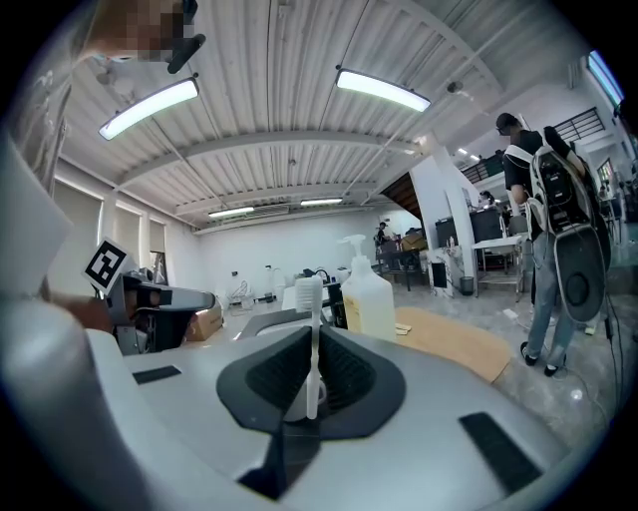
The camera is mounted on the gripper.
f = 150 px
Query: Looking at this photo, would you say the pump soap bottle at (368, 294) is nearer to the camera than point (408, 298)?
a. Yes b. No
Result: a. Yes
Query: Looking at this photo, would you say point (278, 189) is nearer to the camera than point (327, 210)?
a. Yes b. No
Result: a. Yes
Query: Looking at this photo, would you say point (398, 159) is nearer to the camera than point (267, 322)?
a. No b. Yes
Result: a. No
